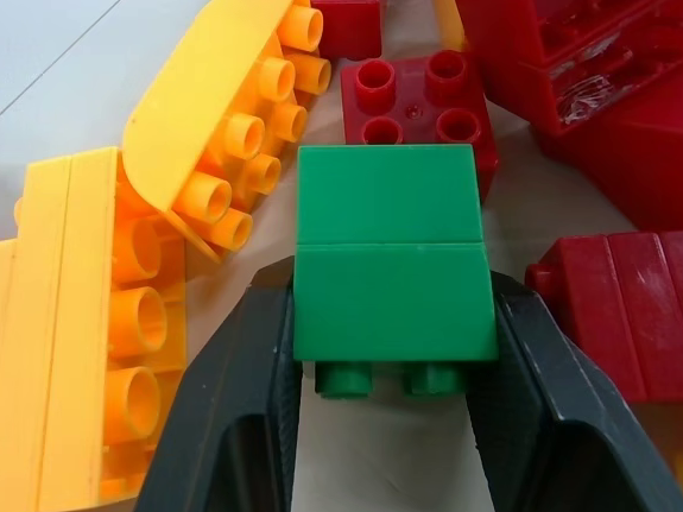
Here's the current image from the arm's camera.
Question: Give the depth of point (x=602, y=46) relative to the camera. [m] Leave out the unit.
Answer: 0.087

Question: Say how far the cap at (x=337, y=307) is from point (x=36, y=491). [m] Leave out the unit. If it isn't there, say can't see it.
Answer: can't see it

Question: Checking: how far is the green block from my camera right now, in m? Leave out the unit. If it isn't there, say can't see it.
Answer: 0.080

